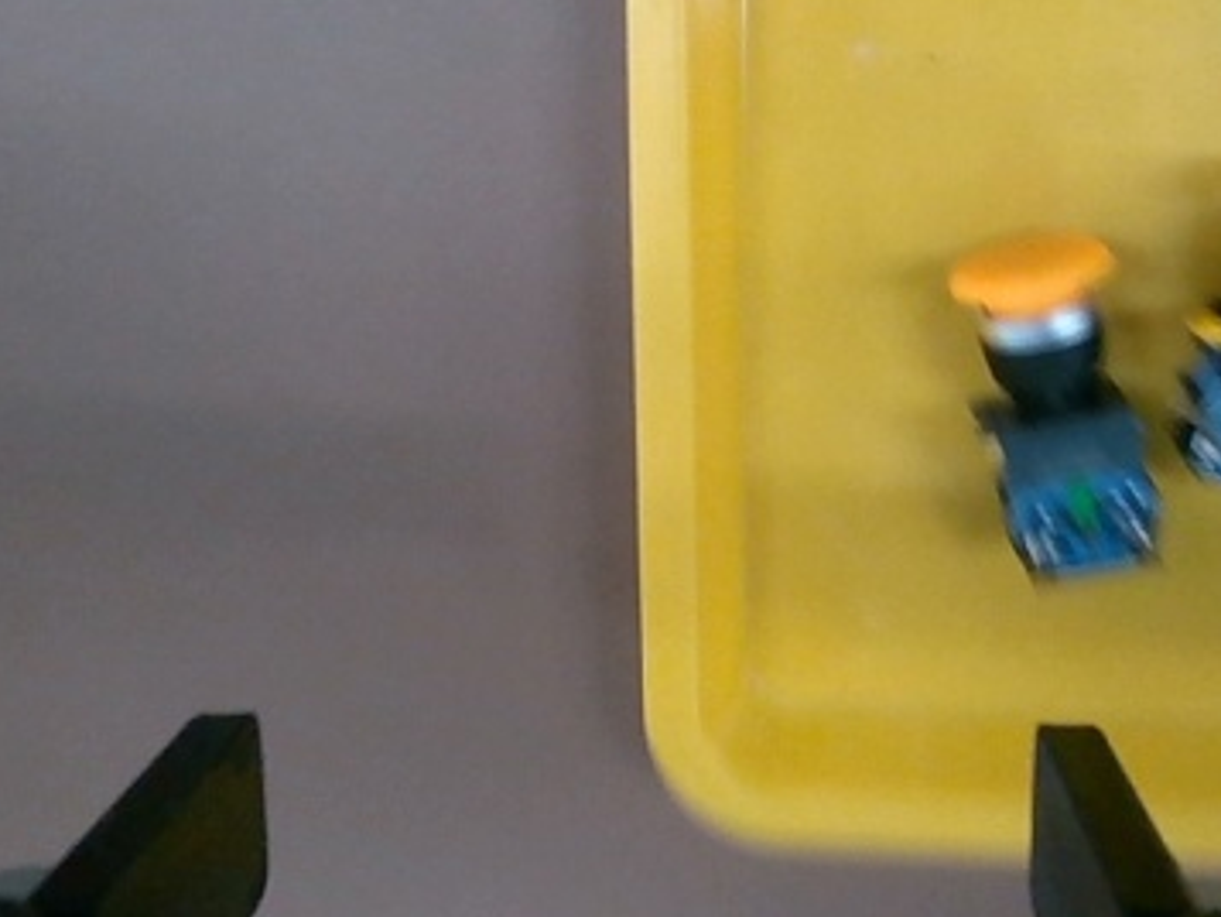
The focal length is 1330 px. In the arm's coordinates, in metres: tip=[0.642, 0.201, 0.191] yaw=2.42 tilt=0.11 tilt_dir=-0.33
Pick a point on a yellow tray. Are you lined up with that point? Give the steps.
Yellow tray: at (949, 11)
Going straight down, the gripper lands at: (771, 386)
Gap right in the image ≈ 0.046 m
Gap up in the image ≈ 0.096 m
Image right, in the arm's axes = (cos(yaw), sin(yaw)) = (cos(2.42), sin(2.42)) = (-0.751, 0.661)
Image up, in the arm's axes = (-sin(yaw), cos(yaw)) = (-0.661, -0.751)
Move = gap right × image right + gap up × image up = 0.046 × (-0.751, 0.661) + 0.096 × (-0.661, -0.751) = (-0.098, -0.042) m
New position = tip + move = (0.642, 0.201) + (-0.098, -0.042) = (0.544, 0.159) m
Length of the move = √((-0.098)² + (-0.042)²) = 0.107 m
Lined up (within 0.02 m)? 0.107 ≥ 0.02, so no
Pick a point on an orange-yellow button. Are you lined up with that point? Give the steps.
Orange-yellow button: at (1031, 275)
Going straight down, the gripper lands at: (771, 386)
Gap right in the image ≈ 0.064 m
Gap up in the image ≈ 0.033 m
Image right, in the arm's axes = (cos(yaw), sin(yaw)) = (cos(2.42), sin(2.42)) = (-0.751, 0.661)
Image up, in the arm's axes = (-sin(yaw), cos(yaw)) = (-0.661, -0.751)
Move = gap right × image right + gap up × image up = 0.064 × (-0.751, 0.661) + 0.033 × (-0.661, -0.751) = (-0.070, 0.018) m
New position = tip + move = (0.642, 0.201) + (-0.070, 0.018) = (0.572, 0.219) m
Length of the move = √((-0.070)² + 0.018²) = 0.072 m
Lined up (within 0.02 m)? 0.072 ≥ 0.02, so no
